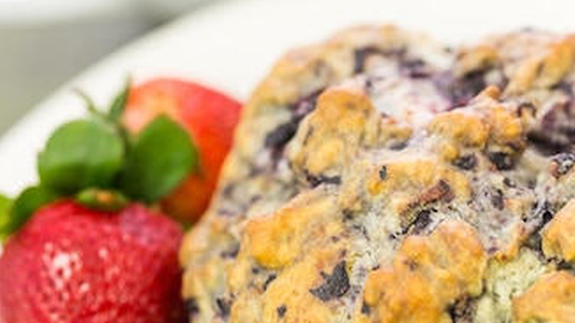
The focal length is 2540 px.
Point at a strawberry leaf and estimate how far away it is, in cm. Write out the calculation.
Location: (157, 159)
Endpoints: (134, 198), (179, 124)
Size in the image = sqrt((179 - 134)^2 + (198 - 124)^2) = 87 px
True size: about 1.6 cm
Depth = focal length * true size / size in the image = 2540 * 1.6 / 87 = 46.7 cm
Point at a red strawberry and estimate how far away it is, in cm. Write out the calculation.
Location: (198, 124)
Endpoints: (171, 78), (207, 205)
Size in the image = sqrt((207 - 171)^2 + (205 - 78)^2) = 132 px
True size: about 2.5 cm
Depth = focal length * true size / size in the image = 2540 * 2.5 / 132 = 48.1 cm
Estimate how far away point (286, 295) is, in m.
0.408
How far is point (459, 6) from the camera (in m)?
0.498
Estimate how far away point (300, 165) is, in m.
0.428
